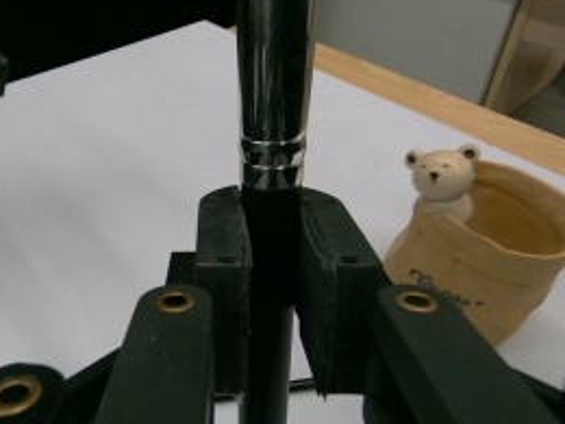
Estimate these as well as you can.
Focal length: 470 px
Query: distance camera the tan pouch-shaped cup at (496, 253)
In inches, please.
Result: 9.1 in.
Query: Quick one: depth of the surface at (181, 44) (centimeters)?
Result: 57.0 cm.
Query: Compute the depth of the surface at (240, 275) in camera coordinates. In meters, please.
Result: 0.071 m.
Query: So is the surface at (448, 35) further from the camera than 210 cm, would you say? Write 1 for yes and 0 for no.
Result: 0
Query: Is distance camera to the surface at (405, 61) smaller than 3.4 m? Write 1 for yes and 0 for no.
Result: 1
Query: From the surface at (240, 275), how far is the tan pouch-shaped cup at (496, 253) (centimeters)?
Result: 19.1 cm.
